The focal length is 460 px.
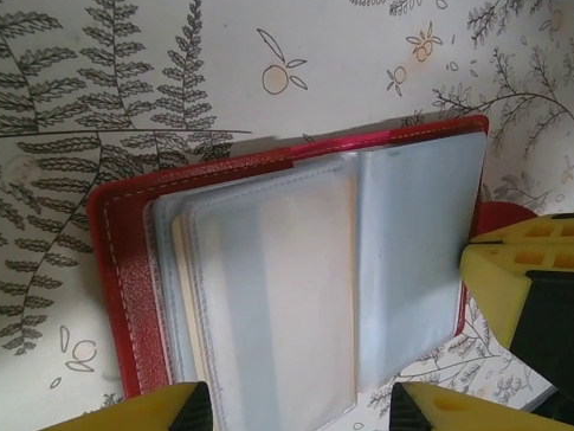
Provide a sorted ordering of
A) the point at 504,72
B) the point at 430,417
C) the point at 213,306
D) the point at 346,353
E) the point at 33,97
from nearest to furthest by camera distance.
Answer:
the point at 430,417 < the point at 33,97 < the point at 213,306 < the point at 346,353 < the point at 504,72

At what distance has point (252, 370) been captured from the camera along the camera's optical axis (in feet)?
0.445

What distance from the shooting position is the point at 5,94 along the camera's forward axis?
93mm

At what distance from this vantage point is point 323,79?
14.0cm

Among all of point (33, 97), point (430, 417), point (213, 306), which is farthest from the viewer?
point (213, 306)

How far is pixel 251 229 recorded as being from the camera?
0.124 meters

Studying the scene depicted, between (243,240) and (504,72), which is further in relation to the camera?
(504,72)

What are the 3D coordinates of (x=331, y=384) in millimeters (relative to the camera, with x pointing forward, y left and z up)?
(161, -16, -60)

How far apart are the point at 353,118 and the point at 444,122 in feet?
0.150

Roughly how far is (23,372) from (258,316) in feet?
0.198

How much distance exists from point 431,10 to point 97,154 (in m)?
0.122

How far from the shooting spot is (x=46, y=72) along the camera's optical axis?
0.316ft

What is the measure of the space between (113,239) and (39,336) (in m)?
0.030

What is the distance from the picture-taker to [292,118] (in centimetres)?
13.7

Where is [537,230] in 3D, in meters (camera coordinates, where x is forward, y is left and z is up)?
(0.185, -0.102, -0.006)

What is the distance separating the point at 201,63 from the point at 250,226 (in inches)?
1.69

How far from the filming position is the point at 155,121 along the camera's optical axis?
112mm

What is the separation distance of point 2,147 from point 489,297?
165 mm

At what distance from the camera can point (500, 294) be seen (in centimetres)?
16.8

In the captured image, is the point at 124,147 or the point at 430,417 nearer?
the point at 430,417

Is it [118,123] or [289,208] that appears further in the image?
[289,208]

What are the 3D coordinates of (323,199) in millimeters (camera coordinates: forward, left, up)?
(138, -11, 5)

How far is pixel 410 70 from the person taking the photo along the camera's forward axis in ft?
0.530
